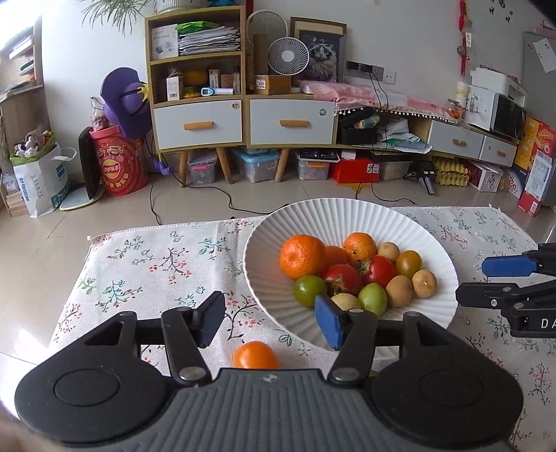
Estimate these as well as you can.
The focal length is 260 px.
Find the depth of the surface at (381,105).
1) 99 centimeters
2) 62 centimeters
Answer:
1
Now determine: the surface at (400,268) or the surface at (272,310), which is farther from the camera?
1) the surface at (400,268)
2) the surface at (272,310)
Answer:
1
Find the depth of the surface at (347,152).
1) 50 centimeters
2) 114 centimeters
3) 75 centimeters
4) 172 centimeters
Answer:
2
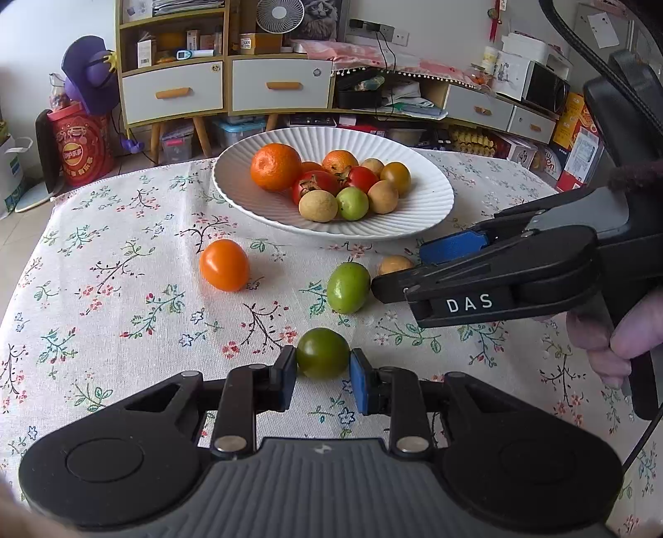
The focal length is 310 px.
Find the depth of the surface at (511,76).
1) 111 centimeters
2) 63 centimeters
Answer:
1
Now determine: the surface at (368,320) or the surface at (312,51), which is farther from the camera?
1) the surface at (368,320)
2) the surface at (312,51)
Answer:
2
Find the depth of the surface at (566,140).
1) 68 centimeters
2) 35 centimeters
3) 132 centimeters
4) 18 centimeters
Answer:
3
